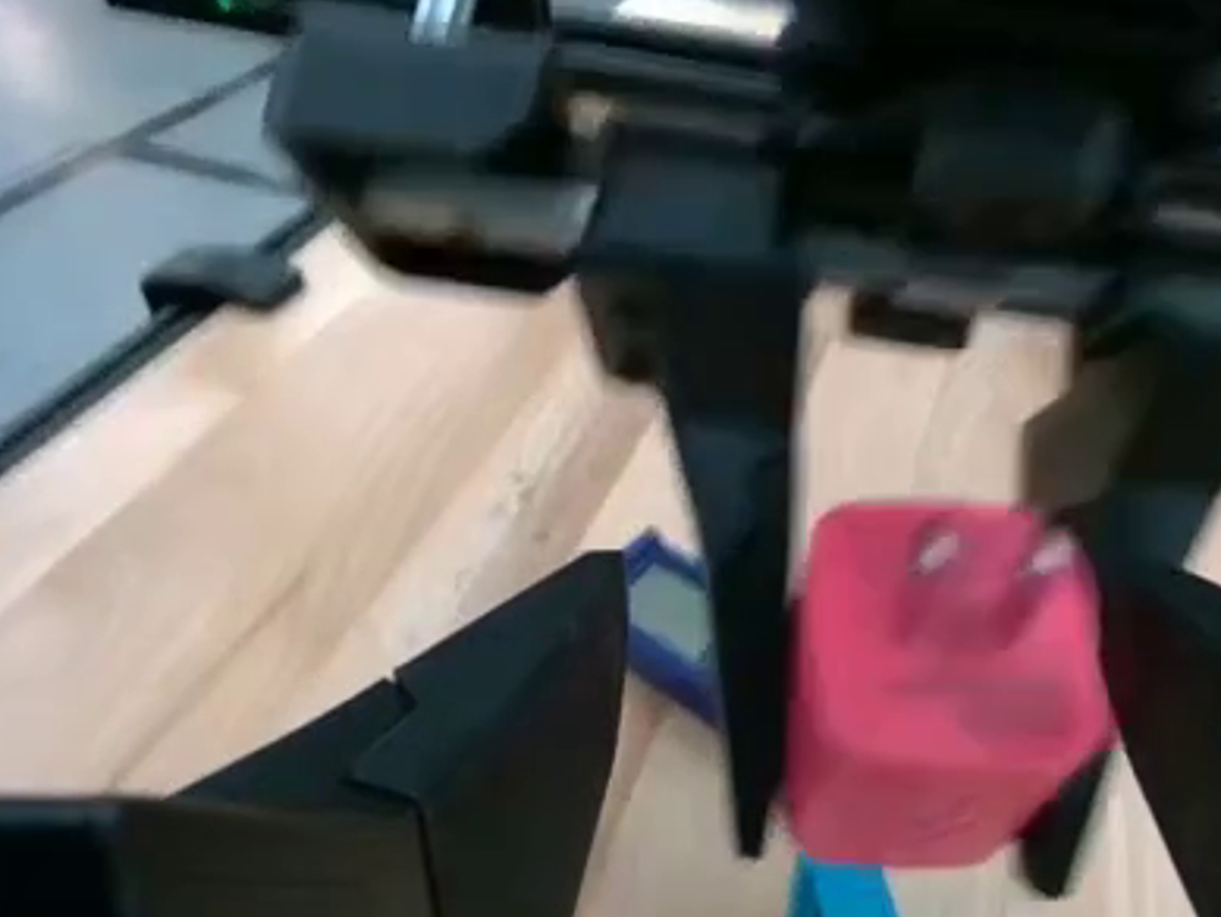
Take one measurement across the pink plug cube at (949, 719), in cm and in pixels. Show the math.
Real span ≈ 4.4 cm
Opposite edges: (949, 504), (949, 865)
Span in the image = 865 - 504 = 361 px
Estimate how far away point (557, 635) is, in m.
0.083
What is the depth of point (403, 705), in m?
0.070
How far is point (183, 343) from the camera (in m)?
0.385
